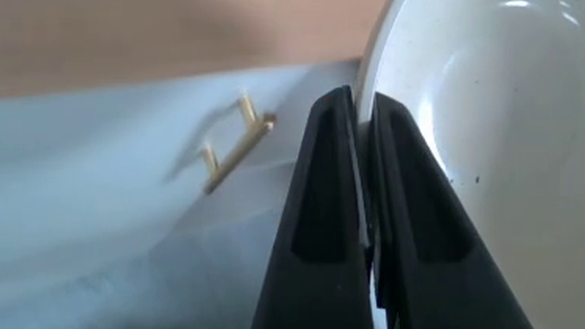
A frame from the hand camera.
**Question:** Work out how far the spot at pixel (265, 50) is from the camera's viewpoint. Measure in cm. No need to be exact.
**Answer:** ~23 cm

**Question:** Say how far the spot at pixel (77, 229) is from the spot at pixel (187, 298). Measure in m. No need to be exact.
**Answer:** ~0.49 m

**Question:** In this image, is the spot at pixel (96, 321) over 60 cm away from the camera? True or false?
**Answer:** true

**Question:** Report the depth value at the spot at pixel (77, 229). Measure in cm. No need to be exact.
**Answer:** ~50 cm

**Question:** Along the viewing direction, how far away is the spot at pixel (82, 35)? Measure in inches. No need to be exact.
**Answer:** ~8 in

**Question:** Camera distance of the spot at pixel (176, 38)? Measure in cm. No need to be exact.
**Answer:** ~21 cm

